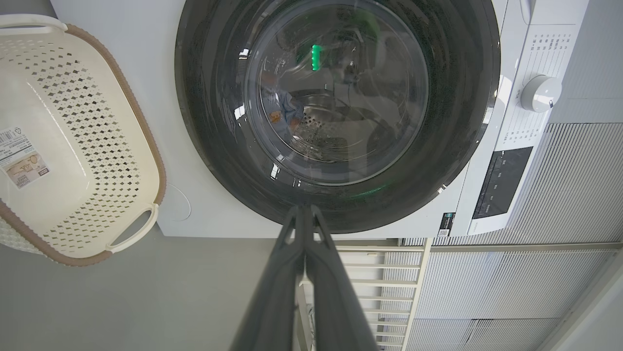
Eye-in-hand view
To fit around the white knob, the fingers should spread 2 in.
The vector from the white knob at (543,88) to the basket at (83,182) has a length of 30 in.
